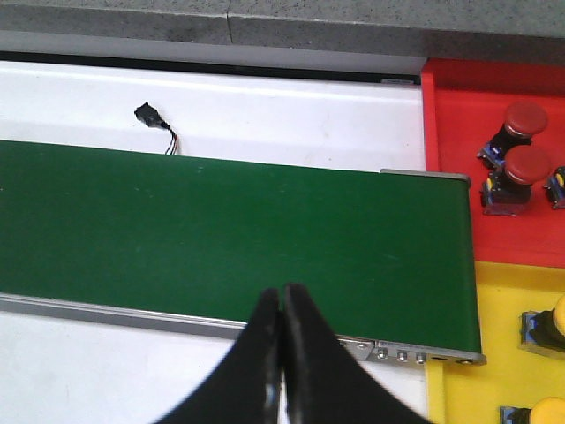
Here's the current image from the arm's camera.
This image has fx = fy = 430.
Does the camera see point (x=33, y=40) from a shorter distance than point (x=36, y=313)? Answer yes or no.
No
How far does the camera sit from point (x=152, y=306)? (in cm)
34.7
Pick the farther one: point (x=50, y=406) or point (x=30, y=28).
point (x=30, y=28)
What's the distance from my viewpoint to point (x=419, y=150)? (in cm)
47.6
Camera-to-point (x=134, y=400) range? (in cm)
37.2
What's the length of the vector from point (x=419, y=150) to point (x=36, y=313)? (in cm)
41.5
